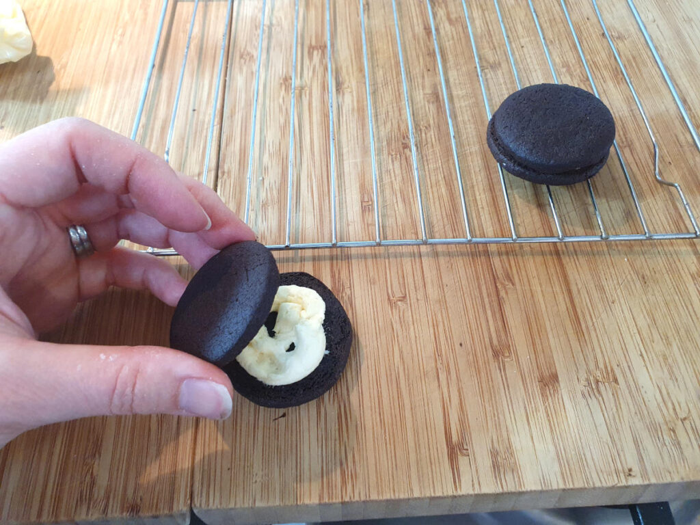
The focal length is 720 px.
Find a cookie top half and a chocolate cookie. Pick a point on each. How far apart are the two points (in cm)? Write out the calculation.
Cookie top half: at (553, 128), depth ~ 30.2 cm
Chocolate cookie: at (320, 373), depth ~ 26.0 cm
Offset across the image ~ 13.6 cm
Depth offset = 30.2 - 26.0 = 4.2 cm
Distance = sqrt(offset across the image**2 + depth offset**2) = sqrt(13.6**2 + 4.2**2) = 14.2 cm
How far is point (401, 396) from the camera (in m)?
0.27
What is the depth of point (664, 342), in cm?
27.5
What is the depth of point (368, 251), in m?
0.30
